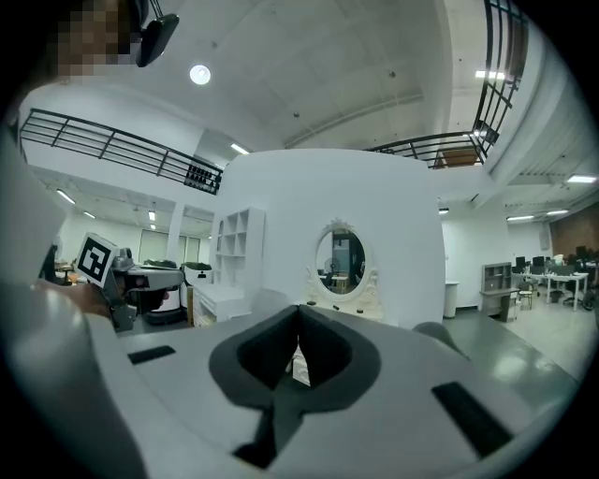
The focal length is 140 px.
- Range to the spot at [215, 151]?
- 4.03 meters.
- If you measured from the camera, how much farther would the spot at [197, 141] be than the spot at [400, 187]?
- 2.30 meters.
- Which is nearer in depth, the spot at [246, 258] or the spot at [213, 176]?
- The spot at [246, 258].
